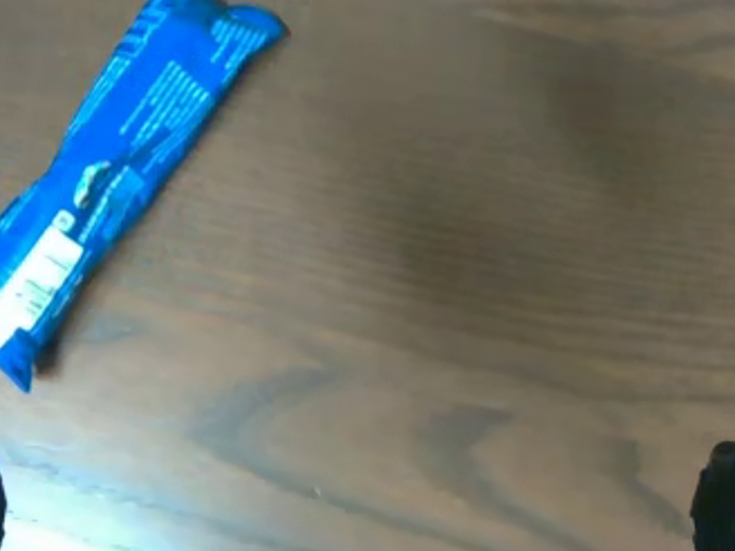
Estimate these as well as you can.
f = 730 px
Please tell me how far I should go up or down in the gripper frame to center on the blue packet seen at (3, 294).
The gripper's vertical error to the blue packet seen at (3, 294), expressed in its own frame, is 5.9 cm down.
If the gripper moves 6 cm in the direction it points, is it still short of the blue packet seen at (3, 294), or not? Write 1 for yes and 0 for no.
1
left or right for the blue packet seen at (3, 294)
Relative to the end effector, the blue packet seen at (3, 294) falls on the left.
